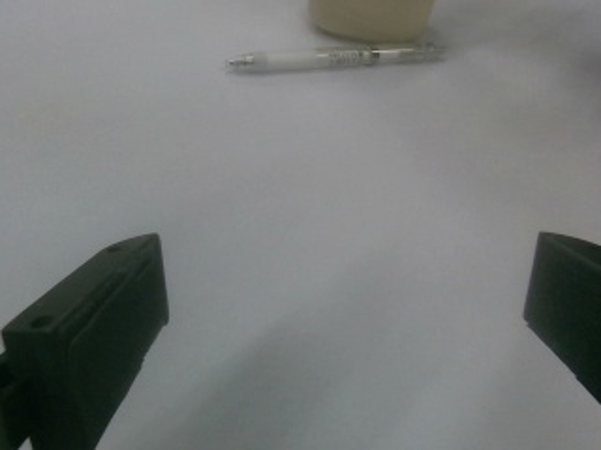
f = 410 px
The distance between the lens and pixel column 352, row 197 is 19.1 cm.
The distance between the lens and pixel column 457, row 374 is 14.3 cm.
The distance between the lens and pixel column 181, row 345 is 14.0 cm.
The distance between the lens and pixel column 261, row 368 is 13.8 cm.
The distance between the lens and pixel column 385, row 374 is 14.0 cm.
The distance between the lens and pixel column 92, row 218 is 16.9 cm.
